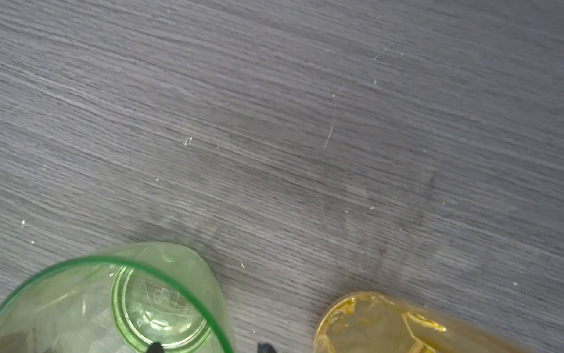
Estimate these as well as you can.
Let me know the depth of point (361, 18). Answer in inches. 7.5 inches.
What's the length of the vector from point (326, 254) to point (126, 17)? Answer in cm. 17.8 centimeters.
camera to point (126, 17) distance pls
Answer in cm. 16.4 centimeters.
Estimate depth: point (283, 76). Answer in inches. 7.1 inches.
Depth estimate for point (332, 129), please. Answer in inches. 7.2 inches.
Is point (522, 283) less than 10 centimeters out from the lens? No.
